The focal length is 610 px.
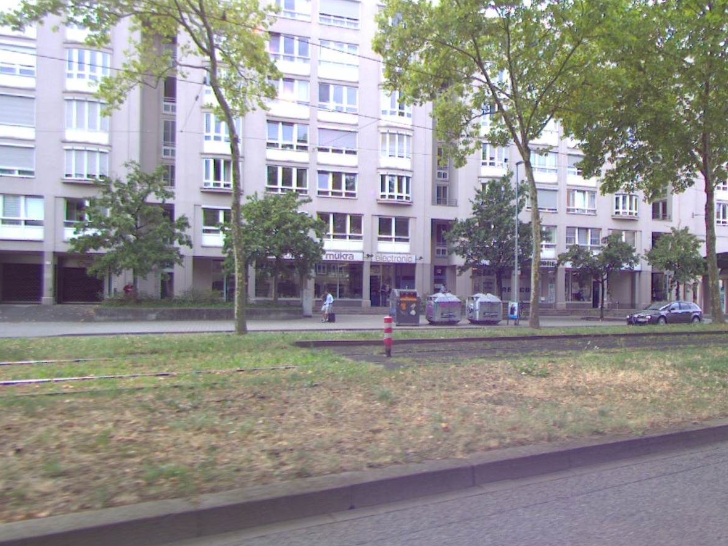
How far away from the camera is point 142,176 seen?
32.4 metres

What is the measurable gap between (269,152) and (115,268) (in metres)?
12.1

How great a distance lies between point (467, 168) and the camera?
42273 mm

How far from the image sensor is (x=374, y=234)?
40.8 metres

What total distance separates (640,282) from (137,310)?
3538 centimetres

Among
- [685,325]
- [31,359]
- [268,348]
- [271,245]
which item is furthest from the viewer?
[271,245]

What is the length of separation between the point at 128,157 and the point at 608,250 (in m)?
27.8

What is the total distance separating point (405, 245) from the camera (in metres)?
41.2

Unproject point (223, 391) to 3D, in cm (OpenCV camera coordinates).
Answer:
(-162, 133, 731)

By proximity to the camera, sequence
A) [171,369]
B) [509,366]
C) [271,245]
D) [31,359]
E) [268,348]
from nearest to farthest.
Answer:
[509,366] → [171,369] → [31,359] → [268,348] → [271,245]

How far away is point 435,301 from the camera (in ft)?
101

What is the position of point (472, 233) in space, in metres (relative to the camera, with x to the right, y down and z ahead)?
(6.49, -2.28, 35.82)

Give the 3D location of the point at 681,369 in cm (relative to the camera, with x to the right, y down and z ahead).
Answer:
(500, 147, 901)

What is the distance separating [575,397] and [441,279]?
37845 millimetres

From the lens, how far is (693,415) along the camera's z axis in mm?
6075

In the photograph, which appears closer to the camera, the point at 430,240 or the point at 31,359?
the point at 31,359

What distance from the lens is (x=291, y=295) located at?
41.8m

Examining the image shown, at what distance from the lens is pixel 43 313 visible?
3188cm

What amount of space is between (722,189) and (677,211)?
18.6ft

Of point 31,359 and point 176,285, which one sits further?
point 176,285

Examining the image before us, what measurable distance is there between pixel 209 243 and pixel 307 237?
8.34 m

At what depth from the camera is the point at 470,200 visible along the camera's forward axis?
37456 millimetres
